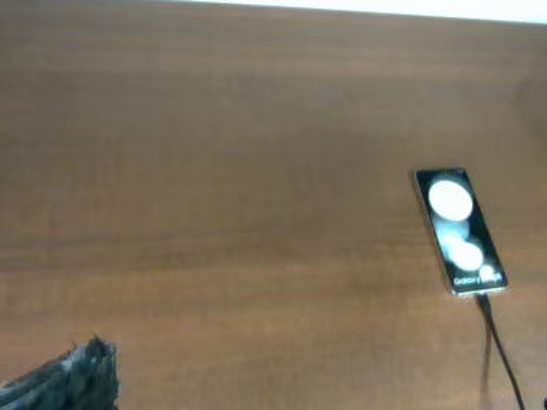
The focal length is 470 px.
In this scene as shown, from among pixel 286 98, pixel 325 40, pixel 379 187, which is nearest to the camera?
pixel 379 187

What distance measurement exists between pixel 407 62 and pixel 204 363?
507mm

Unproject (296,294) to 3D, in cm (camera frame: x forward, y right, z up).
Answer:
(47.8, 2.5, -9.2)

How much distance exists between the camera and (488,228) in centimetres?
53.6

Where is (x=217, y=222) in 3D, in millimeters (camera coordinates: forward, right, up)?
(516, -58, -19)

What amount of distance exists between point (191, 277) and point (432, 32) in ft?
1.794

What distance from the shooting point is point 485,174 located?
1.906 ft

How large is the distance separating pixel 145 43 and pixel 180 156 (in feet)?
0.635

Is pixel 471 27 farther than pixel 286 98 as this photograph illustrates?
Yes

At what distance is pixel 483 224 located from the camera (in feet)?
1.757

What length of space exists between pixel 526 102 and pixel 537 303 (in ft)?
1.084

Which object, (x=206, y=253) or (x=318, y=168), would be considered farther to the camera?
(x=318, y=168)

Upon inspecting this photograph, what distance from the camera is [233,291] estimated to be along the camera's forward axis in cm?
47.5

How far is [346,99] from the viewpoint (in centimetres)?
63.0

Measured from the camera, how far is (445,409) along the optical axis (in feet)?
1.395

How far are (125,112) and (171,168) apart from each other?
0.324ft

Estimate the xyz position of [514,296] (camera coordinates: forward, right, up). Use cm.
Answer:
(49.1, 27.1, -10.3)

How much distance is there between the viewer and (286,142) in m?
0.582

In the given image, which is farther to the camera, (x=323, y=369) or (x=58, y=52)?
(x=58, y=52)

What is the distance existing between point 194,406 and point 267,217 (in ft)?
0.668

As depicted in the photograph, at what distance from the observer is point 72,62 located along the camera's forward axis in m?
0.620

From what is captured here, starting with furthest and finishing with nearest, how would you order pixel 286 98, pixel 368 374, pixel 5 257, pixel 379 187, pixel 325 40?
pixel 325 40, pixel 286 98, pixel 379 187, pixel 5 257, pixel 368 374

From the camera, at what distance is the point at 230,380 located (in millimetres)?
431
